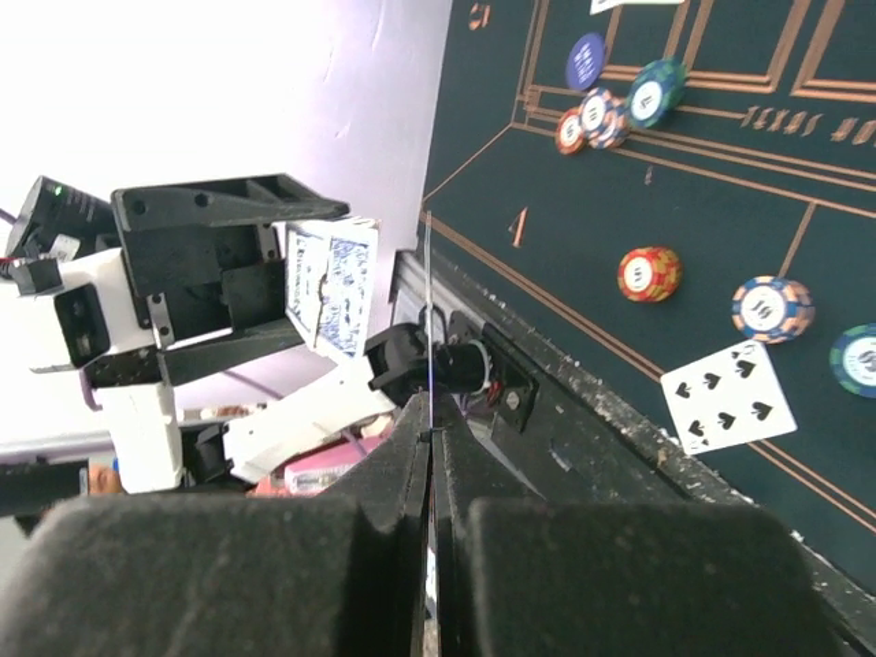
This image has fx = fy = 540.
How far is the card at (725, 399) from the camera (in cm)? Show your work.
Real span ≈ 6.3 cm
Edges: (709, 356), (741, 442)
Span in pixels = √((741 - 709)² + (442 - 356)²) = 92 px
Depth = focal length · real span / span in pixels = 540 · 6.3 / 92 = 37.0 cm
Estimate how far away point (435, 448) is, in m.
0.104
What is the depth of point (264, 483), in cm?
76.0
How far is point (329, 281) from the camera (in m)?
0.267
